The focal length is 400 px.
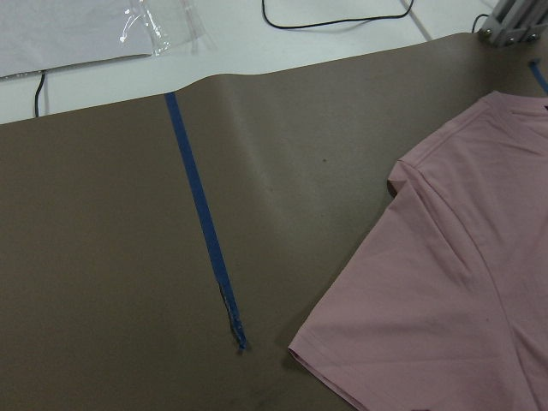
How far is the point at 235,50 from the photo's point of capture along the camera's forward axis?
57.5 cm

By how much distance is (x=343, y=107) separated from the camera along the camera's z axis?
0.41m

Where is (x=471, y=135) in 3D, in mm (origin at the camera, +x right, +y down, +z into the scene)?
(199, -73, 402)

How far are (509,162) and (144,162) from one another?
35.0cm

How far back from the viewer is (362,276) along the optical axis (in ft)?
1.08

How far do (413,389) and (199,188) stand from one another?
234 millimetres

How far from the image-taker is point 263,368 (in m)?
0.29

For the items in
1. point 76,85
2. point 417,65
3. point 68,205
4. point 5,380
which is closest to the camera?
point 5,380

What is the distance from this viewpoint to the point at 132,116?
1.257ft

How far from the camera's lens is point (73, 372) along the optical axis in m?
0.28

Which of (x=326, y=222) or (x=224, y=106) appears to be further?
(x=224, y=106)

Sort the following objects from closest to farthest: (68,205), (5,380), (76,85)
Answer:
(5,380) → (68,205) → (76,85)

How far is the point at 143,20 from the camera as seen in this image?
0.58 m

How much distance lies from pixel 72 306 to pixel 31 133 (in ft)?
0.57

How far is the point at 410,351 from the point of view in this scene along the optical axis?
0.998ft

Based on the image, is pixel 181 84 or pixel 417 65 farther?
pixel 181 84

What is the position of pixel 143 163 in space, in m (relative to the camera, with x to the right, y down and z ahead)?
(-0.119, -0.040, 0.361)

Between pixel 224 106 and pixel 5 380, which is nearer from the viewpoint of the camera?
pixel 5 380

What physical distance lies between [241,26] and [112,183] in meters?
0.37

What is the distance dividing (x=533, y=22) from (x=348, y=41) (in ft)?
0.80

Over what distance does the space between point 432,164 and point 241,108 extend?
0.19m

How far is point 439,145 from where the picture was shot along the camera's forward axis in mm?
393

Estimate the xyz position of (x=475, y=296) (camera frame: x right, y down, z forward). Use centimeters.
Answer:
(16.5, 7.3, 32.7)
